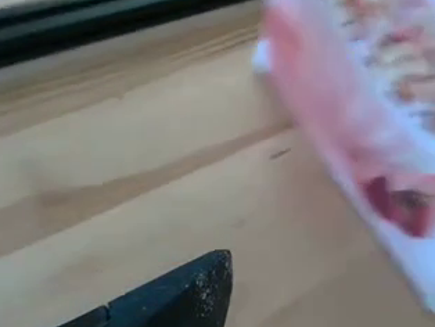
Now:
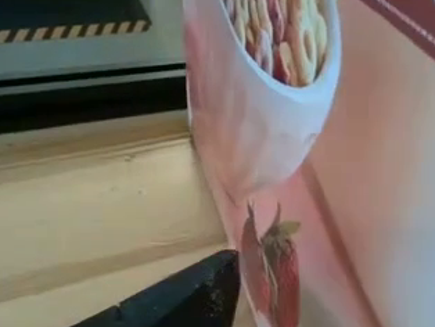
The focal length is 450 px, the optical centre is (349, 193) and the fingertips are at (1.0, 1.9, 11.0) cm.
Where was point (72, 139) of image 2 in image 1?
[170, 39]
